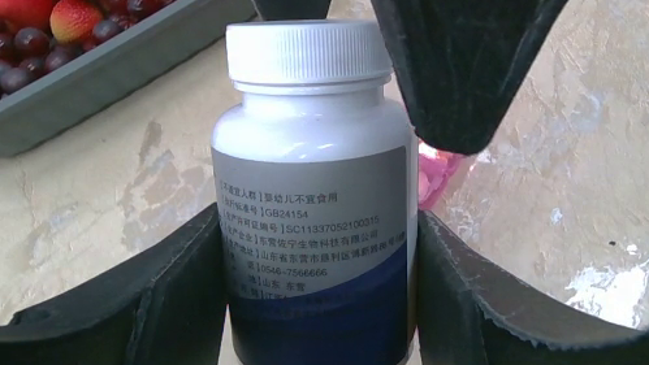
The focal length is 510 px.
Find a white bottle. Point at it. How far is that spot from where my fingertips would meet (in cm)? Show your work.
Where the fingertips would meet: at (323, 220), depth ≈ 14.8 cm
White bottle: at (312, 211), depth ≈ 10.4 cm
Forward = object depth - fingertip depth = 10.4 - 14.8 = -4.4 cm
Right of the fingertips ≈ 0.0 cm
Down from the fingertips ≈ -0.9 cm
Distance = √(forward² + right² + down²) = √((-4.4)² + 0.0² + (-0.9)²) = 4.5 cm
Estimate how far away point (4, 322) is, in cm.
30.2
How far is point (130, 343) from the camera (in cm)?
7.4
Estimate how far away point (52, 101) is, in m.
0.32
